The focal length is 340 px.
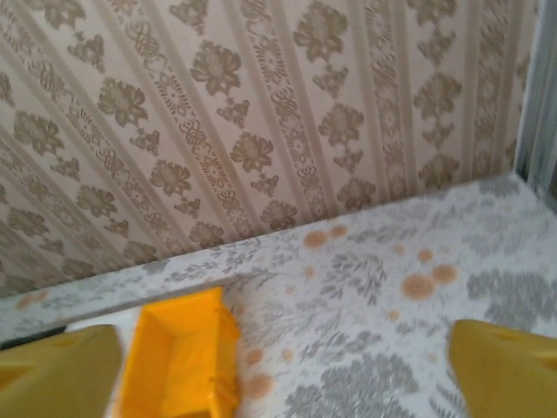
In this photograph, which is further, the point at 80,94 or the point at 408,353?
the point at 80,94

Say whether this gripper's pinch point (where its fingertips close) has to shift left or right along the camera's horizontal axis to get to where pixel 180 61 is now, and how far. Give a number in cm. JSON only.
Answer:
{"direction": "left", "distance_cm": 13.1}

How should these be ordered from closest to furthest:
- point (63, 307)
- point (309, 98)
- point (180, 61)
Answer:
point (180, 61) < point (309, 98) < point (63, 307)

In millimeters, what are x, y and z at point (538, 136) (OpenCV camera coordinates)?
(390, -110, 509)

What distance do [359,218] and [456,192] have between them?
16.2 centimetres

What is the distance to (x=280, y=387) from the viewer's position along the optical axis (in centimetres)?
41.3

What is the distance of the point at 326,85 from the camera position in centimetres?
46.7

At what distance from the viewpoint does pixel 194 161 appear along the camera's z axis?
0.532 m

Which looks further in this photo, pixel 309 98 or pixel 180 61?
pixel 309 98

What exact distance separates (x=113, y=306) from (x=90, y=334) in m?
0.595

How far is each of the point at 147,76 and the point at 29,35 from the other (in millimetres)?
139

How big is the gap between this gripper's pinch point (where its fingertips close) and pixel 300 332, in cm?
38.9

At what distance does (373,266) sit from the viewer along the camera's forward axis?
49.9 cm

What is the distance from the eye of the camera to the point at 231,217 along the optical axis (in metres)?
0.609

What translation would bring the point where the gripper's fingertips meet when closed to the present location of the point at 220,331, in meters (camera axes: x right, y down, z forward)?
(-0.076, 0.116, 0.325)

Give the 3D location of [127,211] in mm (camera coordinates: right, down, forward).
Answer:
(-267, 4, 588)

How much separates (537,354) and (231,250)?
56.7 centimetres

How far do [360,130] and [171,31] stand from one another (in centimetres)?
29.2

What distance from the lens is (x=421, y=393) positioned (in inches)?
14.29

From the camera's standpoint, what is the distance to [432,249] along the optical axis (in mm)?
490

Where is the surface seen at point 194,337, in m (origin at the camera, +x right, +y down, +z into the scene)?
(-0.127, 0.189, 0.498)

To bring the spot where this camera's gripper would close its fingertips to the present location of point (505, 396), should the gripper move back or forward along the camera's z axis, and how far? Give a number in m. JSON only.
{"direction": "back", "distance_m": 0.022}

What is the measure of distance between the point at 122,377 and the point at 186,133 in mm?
331

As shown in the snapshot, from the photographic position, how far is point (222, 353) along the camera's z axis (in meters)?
0.404

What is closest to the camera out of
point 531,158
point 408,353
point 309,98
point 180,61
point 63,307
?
point 408,353

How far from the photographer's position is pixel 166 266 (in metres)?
0.636

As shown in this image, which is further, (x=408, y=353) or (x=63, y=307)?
(x=63, y=307)
